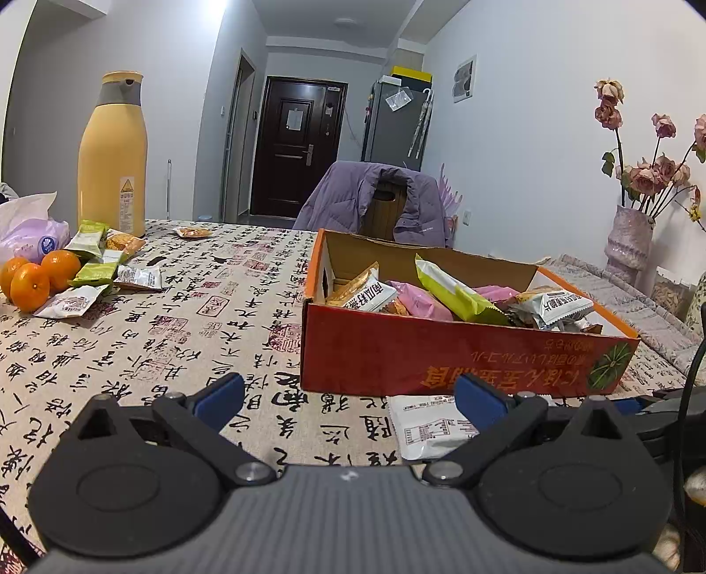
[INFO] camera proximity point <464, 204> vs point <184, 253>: point <184, 253>
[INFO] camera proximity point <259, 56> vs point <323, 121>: point <259, 56>
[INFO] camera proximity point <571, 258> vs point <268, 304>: point <268, 304>
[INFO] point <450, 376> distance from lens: 0.228 m
